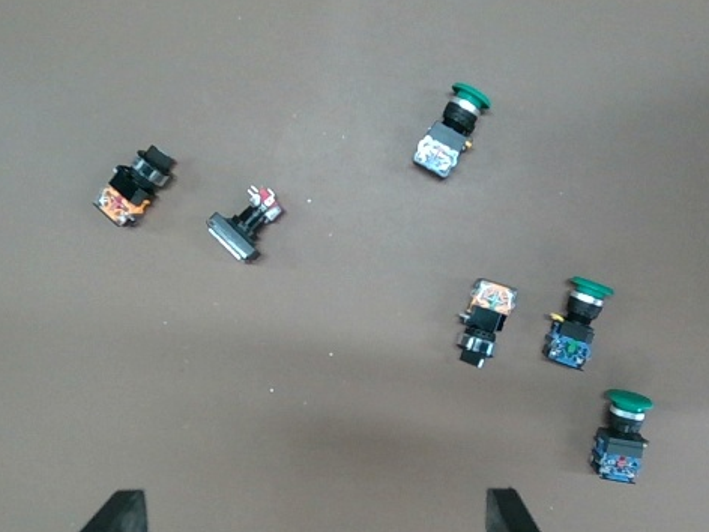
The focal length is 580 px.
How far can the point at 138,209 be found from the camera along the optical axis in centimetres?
53.8

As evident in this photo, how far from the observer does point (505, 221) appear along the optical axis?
1.759 ft

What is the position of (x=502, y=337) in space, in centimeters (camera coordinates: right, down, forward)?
(13.8, 6.7, 53.9)

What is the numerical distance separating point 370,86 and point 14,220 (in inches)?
14.43

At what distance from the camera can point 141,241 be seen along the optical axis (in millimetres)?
558

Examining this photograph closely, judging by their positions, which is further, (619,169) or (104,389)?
(104,389)

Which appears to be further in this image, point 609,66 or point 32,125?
point 32,125

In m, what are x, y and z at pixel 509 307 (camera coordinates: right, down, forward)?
(0.139, 0.037, 0.518)

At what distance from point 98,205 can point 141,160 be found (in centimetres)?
5.9

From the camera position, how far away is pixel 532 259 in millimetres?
535

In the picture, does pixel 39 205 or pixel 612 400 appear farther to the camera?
pixel 39 205

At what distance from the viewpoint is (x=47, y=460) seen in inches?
22.45

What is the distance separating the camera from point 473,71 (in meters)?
0.54

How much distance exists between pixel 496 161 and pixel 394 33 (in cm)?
14.9

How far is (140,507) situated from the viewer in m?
0.15

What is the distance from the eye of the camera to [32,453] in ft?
1.87

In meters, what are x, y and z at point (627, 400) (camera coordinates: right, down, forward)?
(0.243, 0.120, 0.510)

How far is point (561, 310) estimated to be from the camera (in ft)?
1.75

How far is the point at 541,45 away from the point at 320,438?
41.5 cm

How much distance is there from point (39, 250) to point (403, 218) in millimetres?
354

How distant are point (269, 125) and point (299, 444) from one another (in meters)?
0.30
